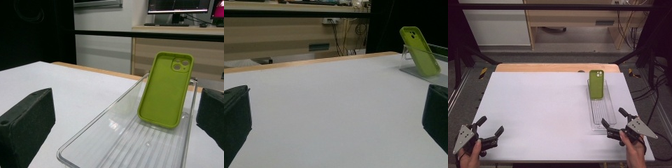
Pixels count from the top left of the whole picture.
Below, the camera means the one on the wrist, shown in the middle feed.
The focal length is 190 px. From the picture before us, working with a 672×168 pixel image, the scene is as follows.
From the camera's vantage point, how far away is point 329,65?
535 millimetres

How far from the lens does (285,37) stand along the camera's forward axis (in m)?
1.502

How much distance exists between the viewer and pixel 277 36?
1461 mm

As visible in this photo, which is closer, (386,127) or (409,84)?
(386,127)

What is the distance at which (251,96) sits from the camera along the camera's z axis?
0.338m

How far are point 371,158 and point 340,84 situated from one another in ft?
0.695

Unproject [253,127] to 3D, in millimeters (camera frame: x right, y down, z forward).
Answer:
(-121, 64, 260)

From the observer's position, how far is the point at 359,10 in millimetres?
1777

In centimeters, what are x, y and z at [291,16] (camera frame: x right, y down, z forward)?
(-28.2, -42.7, 113.9)

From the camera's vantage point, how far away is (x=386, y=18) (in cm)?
156.4

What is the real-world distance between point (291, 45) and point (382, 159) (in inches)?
57.68

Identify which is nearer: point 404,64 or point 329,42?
point 404,64

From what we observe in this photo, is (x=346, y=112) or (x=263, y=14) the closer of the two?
(x=346, y=112)

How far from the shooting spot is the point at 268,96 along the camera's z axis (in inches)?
13.56

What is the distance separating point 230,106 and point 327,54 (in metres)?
1.778

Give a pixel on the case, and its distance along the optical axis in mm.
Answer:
(420, 50), 494 mm

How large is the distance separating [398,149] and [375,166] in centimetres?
5.0

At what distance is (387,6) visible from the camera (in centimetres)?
152.6
